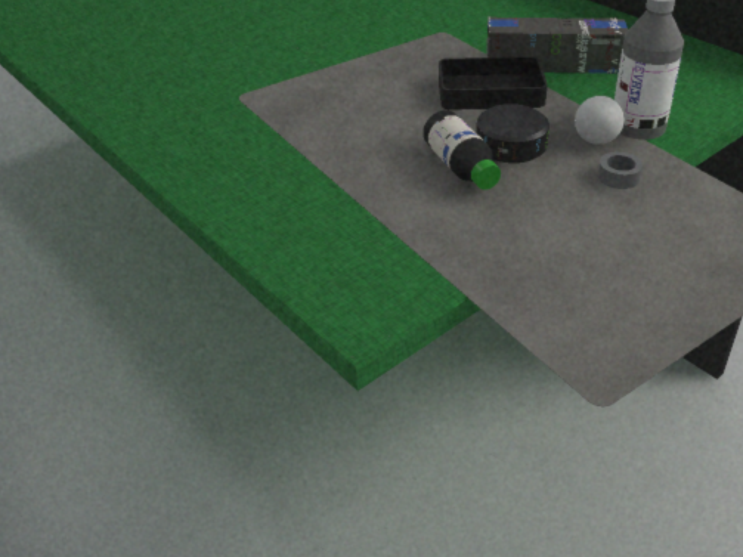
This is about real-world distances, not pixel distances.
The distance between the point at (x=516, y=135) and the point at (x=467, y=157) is 7.8 centimetres.
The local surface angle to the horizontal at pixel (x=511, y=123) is 0 degrees.
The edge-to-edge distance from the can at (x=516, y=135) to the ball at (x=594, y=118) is 3.3 centimetres.
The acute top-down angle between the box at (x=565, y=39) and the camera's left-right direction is 5 degrees.
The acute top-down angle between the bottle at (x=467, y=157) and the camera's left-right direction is 68 degrees.
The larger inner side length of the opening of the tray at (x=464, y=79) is 12.9 centimetres.
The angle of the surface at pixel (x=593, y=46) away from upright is 0 degrees.
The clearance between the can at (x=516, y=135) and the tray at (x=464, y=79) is 4.8 centimetres.
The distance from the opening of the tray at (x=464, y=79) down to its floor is 2.4 centimetres.
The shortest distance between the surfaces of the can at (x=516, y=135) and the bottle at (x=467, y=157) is 0.9 centimetres.
